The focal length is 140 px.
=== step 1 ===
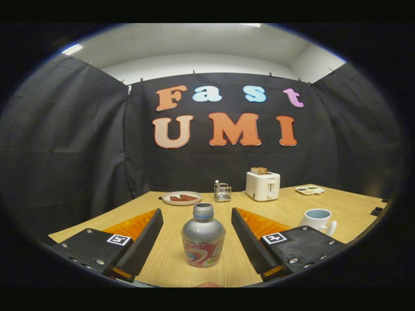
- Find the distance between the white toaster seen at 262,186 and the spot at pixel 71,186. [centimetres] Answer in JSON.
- {"estimate_cm": 107.4}
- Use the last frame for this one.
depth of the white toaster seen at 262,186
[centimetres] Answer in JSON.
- {"estimate_cm": 64.1}
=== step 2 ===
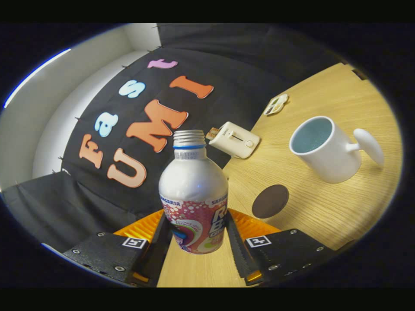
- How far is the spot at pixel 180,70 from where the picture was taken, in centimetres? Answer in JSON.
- {"estimate_cm": 66.7}
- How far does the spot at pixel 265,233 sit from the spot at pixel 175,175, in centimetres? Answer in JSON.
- {"estimate_cm": 8.8}
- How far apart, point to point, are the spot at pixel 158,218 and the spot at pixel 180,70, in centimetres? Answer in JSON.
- {"estimate_cm": 84.9}
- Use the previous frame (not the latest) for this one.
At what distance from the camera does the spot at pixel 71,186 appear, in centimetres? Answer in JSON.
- {"estimate_cm": 52.0}
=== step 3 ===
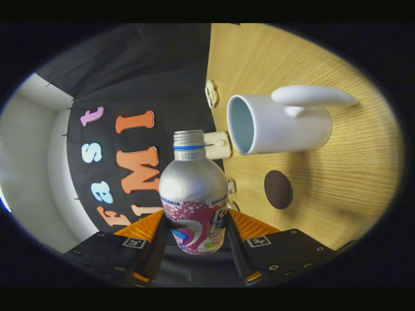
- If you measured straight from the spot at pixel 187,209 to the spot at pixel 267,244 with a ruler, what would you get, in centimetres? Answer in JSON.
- {"estimate_cm": 6.6}
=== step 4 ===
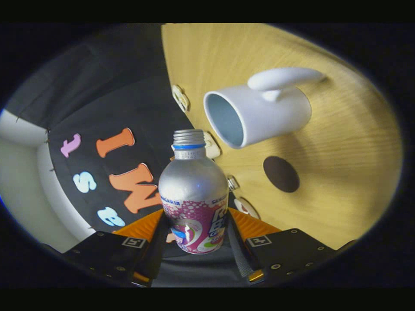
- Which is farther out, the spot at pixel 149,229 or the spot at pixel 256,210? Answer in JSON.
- {"estimate": "spot at pixel 256,210"}
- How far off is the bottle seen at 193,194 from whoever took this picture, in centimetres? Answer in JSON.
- {"estimate_cm": 9.8}
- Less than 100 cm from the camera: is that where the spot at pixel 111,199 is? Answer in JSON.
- {"estimate": true}
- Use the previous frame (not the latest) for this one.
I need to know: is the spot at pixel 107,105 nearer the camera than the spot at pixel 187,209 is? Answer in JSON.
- {"estimate": false}
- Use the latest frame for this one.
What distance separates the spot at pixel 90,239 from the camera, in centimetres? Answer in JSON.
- {"estimate_cm": 5.2}
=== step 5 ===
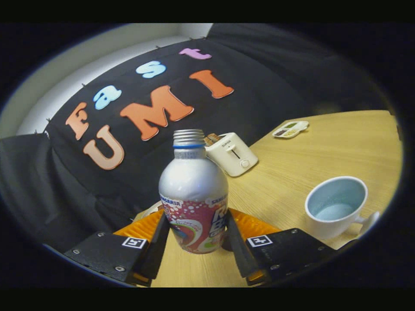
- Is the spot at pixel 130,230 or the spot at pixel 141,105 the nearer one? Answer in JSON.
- {"estimate": "spot at pixel 130,230"}
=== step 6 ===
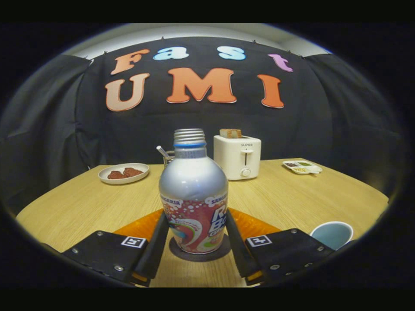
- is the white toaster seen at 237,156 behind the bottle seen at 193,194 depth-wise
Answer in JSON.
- {"estimate": true}
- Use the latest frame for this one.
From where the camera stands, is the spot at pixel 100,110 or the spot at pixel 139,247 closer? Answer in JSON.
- {"estimate": "spot at pixel 139,247"}
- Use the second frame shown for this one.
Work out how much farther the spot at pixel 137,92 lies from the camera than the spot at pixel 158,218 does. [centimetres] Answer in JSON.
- {"estimate_cm": 57.5}
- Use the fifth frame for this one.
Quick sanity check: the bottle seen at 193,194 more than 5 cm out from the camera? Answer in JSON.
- {"estimate": true}
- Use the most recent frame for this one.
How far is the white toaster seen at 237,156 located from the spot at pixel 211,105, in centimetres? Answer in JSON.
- {"estimate_cm": 37.2}
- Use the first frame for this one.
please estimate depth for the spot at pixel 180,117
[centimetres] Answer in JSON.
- {"estimate_cm": 93.4}
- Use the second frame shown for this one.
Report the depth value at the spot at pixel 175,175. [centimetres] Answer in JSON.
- {"estimate_cm": 10.3}
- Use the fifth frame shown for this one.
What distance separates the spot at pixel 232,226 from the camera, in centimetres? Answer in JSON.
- {"estimate_cm": 10.5}
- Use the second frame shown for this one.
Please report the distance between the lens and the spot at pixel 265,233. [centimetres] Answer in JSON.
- {"estimate_cm": 8.6}
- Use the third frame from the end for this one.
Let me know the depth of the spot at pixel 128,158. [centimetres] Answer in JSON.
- {"estimate_cm": 68.6}
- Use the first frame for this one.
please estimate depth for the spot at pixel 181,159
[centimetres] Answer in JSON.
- {"estimate_cm": 92.7}
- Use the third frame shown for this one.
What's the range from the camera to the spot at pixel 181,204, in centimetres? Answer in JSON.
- {"estimate_cm": 9.9}
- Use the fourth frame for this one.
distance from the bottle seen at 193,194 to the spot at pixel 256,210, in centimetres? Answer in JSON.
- {"estimate_cm": 41.4}
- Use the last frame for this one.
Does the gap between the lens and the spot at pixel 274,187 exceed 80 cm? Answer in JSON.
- {"estimate": false}
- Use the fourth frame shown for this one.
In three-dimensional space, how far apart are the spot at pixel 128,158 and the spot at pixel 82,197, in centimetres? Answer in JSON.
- {"estimate_cm": 48.5}
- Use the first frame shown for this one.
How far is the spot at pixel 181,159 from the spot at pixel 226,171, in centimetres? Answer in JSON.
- {"estimate_cm": 30.9}
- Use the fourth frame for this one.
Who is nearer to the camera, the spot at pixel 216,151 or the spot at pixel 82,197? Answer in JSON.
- {"estimate": "spot at pixel 216,151"}
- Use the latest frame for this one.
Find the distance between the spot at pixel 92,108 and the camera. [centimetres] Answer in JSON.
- {"estimate_cm": 63.0}
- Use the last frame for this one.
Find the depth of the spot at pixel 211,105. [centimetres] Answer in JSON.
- {"estimate_cm": 64.3}
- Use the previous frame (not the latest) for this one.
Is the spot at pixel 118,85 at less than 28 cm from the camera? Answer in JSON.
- {"estimate": false}
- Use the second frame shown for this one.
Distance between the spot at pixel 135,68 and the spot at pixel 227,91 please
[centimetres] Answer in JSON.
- {"estimate_cm": 61.7}
